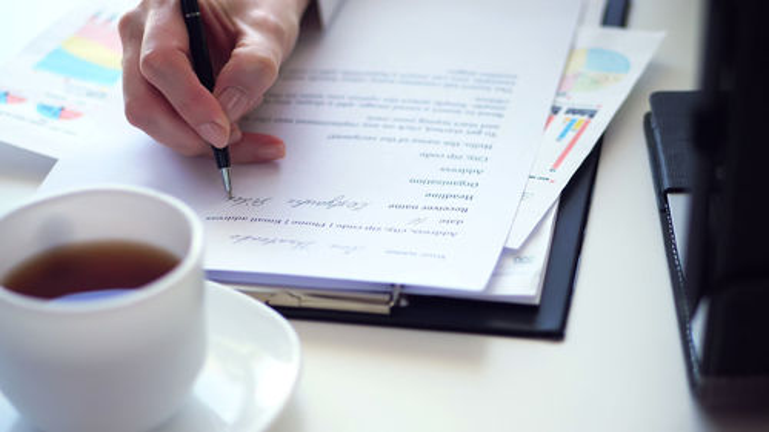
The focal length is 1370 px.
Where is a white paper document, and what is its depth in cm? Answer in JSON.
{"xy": [582, 114], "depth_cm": 82.6}
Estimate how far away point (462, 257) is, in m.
0.712
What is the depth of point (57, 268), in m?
0.631
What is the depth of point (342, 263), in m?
0.710
